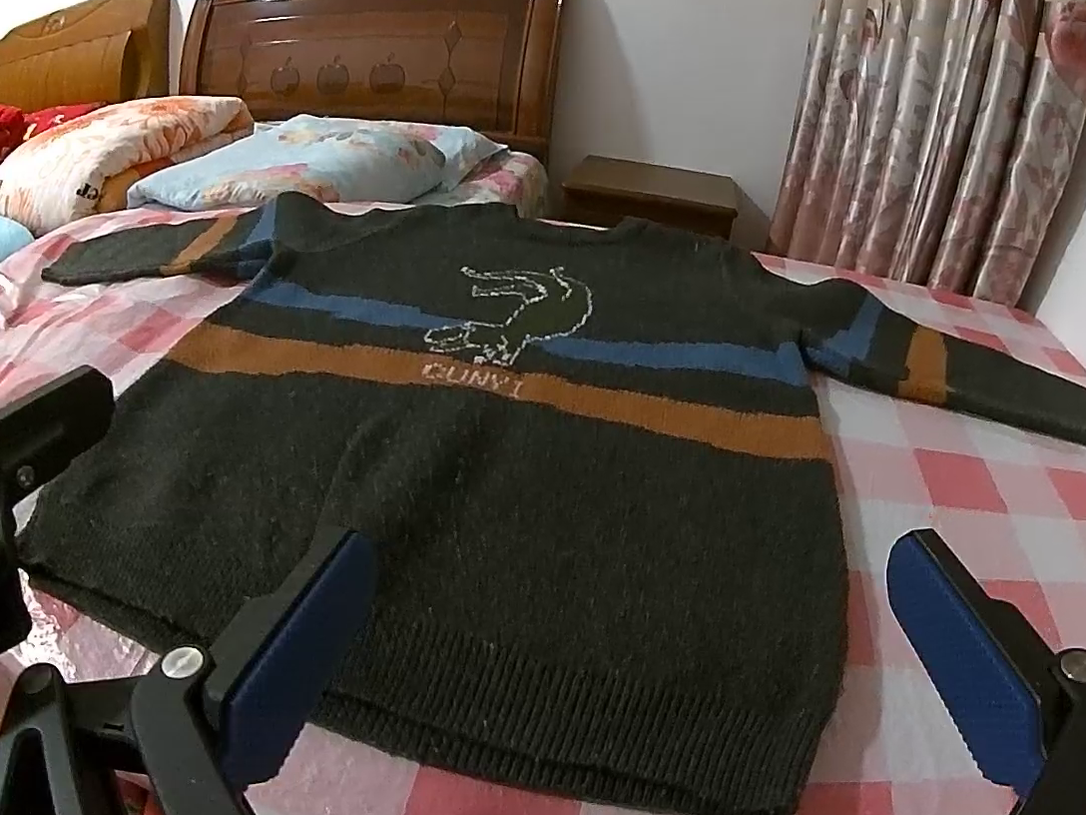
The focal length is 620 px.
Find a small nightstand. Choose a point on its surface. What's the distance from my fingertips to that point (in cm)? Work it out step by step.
Where the fingertips would meet: at (640, 518), depth ≈ 12.9 cm
Small nightstand: at (604, 192), depth ≈ 158.9 cm
Ahead = object depth − fingertip depth = 158.9 − 12.9 = 146.0 cm
Right of the fingertips ≈ -8.2 cm
Down from the fingertips ≈ -45.2 cm
Distance = √(ahead² + right² + down²) = √(146.0² + (-8.2)² + (-45.2)²) = 153.1 cm
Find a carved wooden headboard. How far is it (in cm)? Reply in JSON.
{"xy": [371, 34], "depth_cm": 162.0}
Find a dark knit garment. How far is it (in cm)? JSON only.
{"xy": [576, 444], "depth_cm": 31.8}
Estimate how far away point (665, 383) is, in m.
0.379
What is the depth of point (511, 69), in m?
1.669
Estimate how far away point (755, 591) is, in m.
0.244
